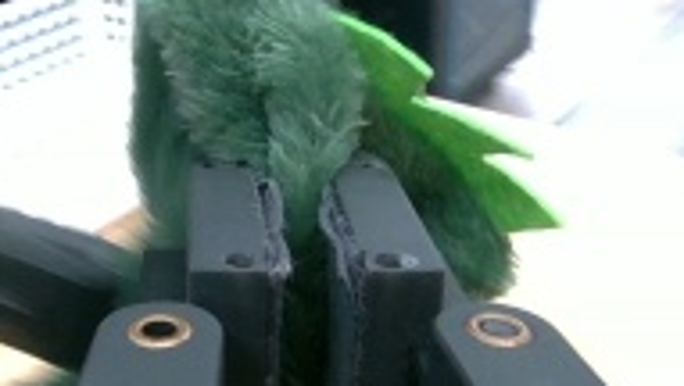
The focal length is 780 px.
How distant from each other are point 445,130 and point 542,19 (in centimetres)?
313.6

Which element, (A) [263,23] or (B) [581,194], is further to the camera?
(B) [581,194]

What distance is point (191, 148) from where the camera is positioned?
4.36 inches

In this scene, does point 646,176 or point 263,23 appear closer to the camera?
point 263,23

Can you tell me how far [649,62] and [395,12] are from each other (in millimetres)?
1156

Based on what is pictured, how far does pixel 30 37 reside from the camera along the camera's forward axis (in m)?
0.584

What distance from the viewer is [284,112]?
4.14 inches

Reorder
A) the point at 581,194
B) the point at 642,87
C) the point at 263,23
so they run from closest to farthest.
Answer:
1. the point at 263,23
2. the point at 581,194
3. the point at 642,87

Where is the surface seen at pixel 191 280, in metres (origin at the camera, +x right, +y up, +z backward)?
(-0.015, -0.009, -0.077)

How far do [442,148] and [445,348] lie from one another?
0.194 ft

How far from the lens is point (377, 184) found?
0.318 feet

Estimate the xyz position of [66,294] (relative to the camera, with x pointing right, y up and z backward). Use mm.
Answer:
(-54, -20, -146)

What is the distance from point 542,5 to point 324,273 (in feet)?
10.885

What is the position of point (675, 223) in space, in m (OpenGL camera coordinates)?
(0.171, -0.015, -0.439)

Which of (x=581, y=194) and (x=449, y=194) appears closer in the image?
(x=449, y=194)

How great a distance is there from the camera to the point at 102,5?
2.076ft

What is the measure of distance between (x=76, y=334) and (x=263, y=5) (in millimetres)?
76

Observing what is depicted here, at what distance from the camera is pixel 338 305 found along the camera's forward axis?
0.085m

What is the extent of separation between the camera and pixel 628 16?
121.05 inches

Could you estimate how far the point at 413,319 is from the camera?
0.259ft

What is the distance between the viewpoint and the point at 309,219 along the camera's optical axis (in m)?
0.098

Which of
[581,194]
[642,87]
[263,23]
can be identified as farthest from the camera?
[642,87]

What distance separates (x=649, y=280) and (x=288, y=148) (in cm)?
33.7
